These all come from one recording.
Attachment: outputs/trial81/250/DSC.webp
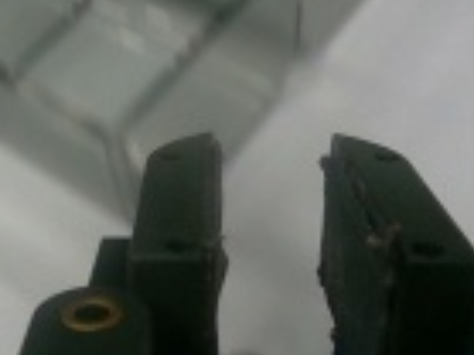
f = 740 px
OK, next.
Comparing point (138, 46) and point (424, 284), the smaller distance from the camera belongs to point (424, 284).
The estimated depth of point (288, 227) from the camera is 164 mm.
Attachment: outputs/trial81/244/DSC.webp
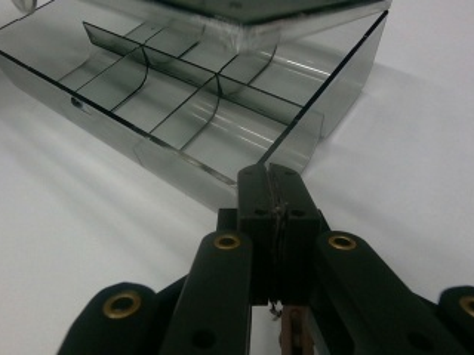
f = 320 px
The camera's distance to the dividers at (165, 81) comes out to 205 mm.
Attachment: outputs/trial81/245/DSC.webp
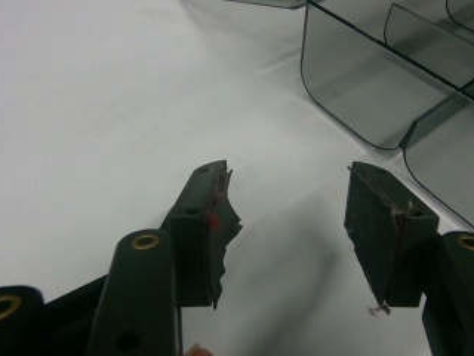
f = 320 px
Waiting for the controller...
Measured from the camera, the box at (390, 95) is 114 mm away.
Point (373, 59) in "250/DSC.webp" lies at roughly 191 mm from the camera.
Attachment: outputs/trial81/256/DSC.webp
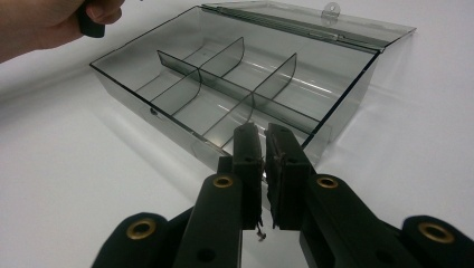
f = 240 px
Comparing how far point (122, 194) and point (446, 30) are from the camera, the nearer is point (122, 194).
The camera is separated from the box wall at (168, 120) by 145 mm.
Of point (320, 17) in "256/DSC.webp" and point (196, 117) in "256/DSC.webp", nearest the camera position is point (196, 117) in "256/DSC.webp".
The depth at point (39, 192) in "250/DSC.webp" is 170 mm.
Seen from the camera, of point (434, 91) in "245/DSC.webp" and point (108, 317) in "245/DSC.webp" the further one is point (434, 91) in "245/DSC.webp".
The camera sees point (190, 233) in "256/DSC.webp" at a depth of 53 mm.
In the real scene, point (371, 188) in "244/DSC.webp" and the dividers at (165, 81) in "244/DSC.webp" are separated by 138 mm, point to point.
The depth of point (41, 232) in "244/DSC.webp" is 155 mm.
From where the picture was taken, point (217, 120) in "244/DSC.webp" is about 184 mm away.
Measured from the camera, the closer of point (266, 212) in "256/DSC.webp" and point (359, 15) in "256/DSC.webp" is point (266, 212) in "256/DSC.webp".
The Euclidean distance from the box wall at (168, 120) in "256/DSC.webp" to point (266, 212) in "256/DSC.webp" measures 78 mm.
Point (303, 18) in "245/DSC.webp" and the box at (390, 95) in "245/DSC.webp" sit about 112 mm from each other.
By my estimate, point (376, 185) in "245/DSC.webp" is 75 mm from the camera.
